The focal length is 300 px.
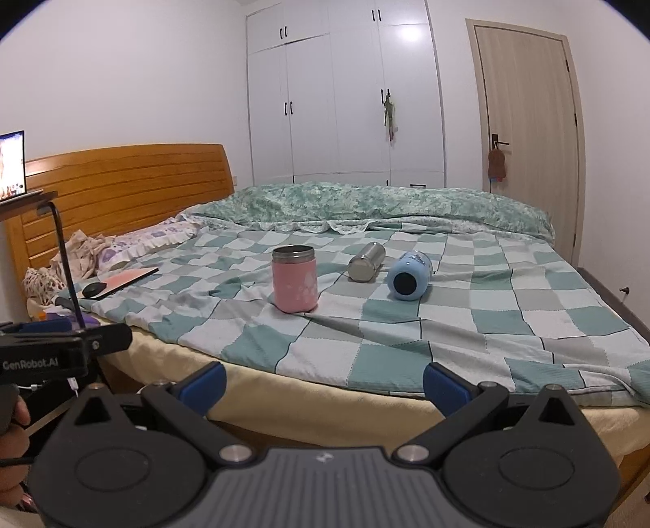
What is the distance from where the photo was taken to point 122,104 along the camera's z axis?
121.9cm

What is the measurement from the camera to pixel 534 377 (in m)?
0.274

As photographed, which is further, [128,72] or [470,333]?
[128,72]

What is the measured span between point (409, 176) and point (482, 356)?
6.883 feet

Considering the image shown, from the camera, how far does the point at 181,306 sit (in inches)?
22.38

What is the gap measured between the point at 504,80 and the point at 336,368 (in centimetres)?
244.2

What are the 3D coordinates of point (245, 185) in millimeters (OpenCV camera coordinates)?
(-738, -956, 2532)

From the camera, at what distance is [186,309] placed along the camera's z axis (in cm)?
55.8

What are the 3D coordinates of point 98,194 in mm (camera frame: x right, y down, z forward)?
(-1179, -501, 1162)

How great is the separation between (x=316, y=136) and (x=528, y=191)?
68.89 inches

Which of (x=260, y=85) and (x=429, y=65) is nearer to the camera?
(x=429, y=65)

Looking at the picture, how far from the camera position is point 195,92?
174.0cm

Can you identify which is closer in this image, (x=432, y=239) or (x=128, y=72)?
(x=432, y=239)

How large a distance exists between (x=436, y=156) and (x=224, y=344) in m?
2.150

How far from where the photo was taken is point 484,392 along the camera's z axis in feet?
0.267

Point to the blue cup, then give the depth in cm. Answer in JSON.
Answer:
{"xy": [408, 275], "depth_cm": 54.3}

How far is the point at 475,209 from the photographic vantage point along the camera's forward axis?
1.060 meters

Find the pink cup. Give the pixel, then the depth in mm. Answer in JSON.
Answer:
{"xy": [295, 280], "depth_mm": 513}

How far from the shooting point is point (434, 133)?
1.938m
